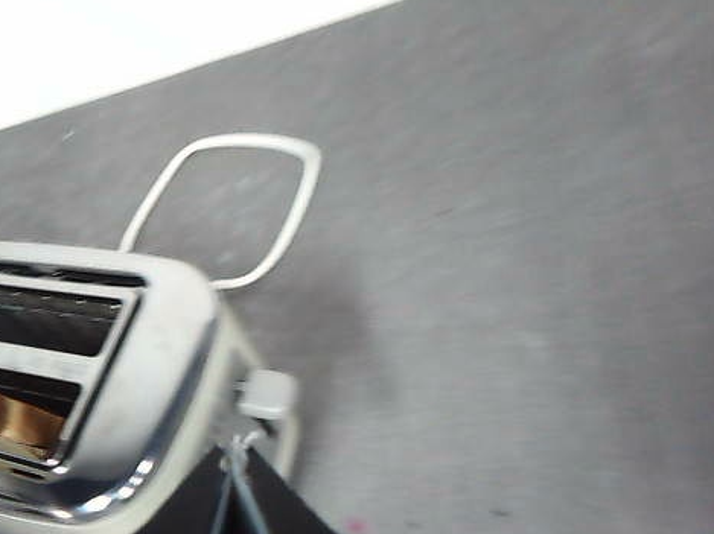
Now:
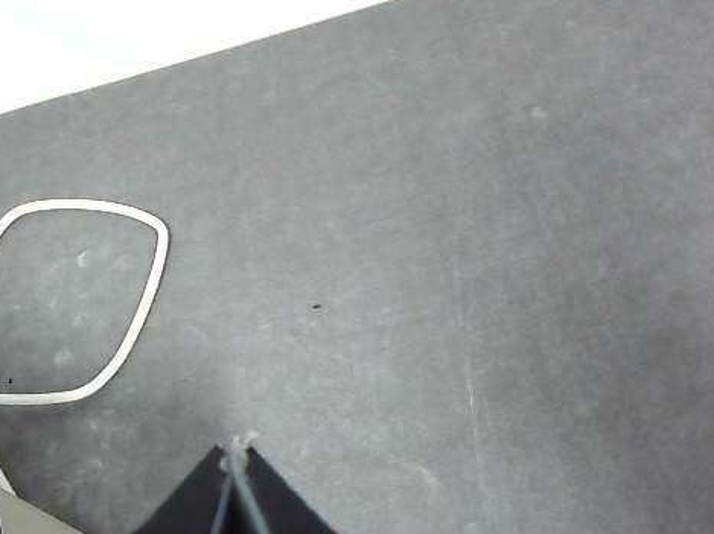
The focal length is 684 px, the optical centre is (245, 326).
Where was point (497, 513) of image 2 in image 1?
[595, 367]
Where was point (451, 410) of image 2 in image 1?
[559, 289]
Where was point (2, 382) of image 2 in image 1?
hidden
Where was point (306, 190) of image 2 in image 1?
[438, 121]
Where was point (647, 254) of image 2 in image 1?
out of view
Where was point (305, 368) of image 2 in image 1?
[431, 261]
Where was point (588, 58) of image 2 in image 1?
[702, 2]
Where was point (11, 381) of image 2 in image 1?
hidden
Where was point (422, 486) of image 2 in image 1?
[530, 347]
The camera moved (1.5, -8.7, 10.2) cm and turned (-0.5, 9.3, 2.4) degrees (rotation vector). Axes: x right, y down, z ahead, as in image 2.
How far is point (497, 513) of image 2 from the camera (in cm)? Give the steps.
Same point in image 1: (595, 367)
Lens distortion: small
Without the rotation = (595, 367) rotated by (0.5, -9.3, -2.4) degrees = (466, 347)
Shift in y = 347 - 513 = -166 px
Pixels from centre = 347 - 326 = 21 px
Depth = (focal length × move down - pixels from centre × move ahead) / shift = (684 × (-8.7) - 21 × 10.2) / (-166) = (-5950.8 - 214.2) / (-166) = -6165 / (-166) = 37.1 cm
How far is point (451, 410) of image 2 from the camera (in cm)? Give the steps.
Same point in image 1: (559, 289)
Lens distortion: small
Without the rotation = (559, 289) rotated by (0.5, -9.3, -2.4) degrees = (431, 275)
Shift in y = 275 - 410 = -135 px
Pixels from centre = 275 - 326 = -51 px
Depth = (focal length × move down - pixels from centre × move ahead) / shift = (684 × (-8.7) - (-51) × 10.2) / (-135) = (-5950.8 - (-520.2)) / (-135) = -5430.6 / (-135) = 40.2 cm
